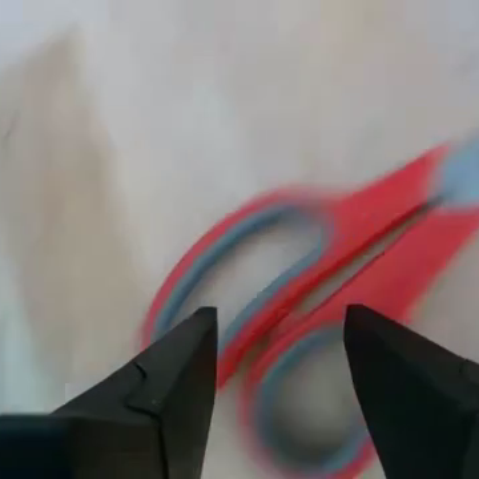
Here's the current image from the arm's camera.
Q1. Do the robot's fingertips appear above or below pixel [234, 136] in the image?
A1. The robot's fingertips appear below pixel [234, 136] in the image.

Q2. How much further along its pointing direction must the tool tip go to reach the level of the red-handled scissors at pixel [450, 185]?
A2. The red-handled scissors at pixel [450, 185] is 19 millimeters ahead.

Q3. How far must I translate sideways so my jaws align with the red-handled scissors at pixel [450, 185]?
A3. Approximately 47 millimeters right.

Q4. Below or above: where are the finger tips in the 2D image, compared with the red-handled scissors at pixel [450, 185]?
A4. The finger tips appear below the red-handled scissors at pixel [450, 185] in the 2D image.

